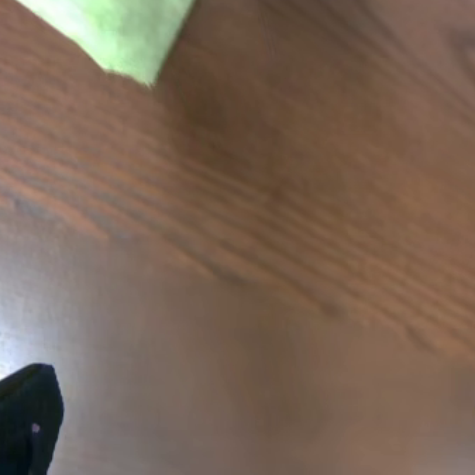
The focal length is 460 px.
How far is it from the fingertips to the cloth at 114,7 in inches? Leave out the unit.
10.9
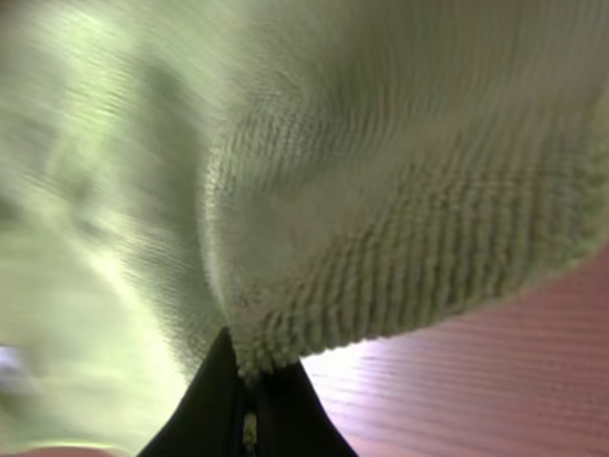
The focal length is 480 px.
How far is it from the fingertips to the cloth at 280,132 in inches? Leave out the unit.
4.2
